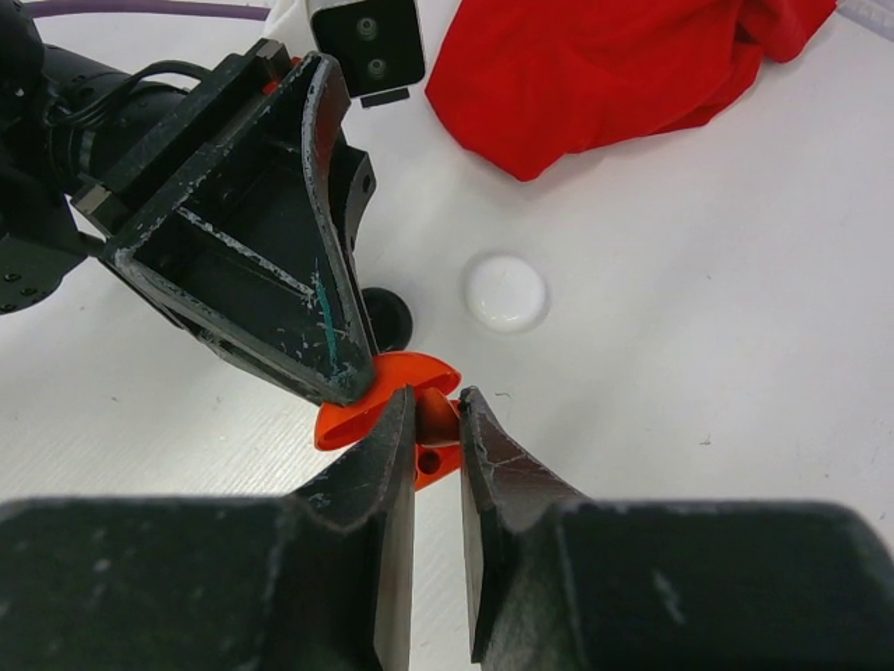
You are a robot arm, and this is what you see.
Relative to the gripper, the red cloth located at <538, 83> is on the right.
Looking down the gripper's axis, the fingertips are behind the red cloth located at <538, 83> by 27 centimeters.
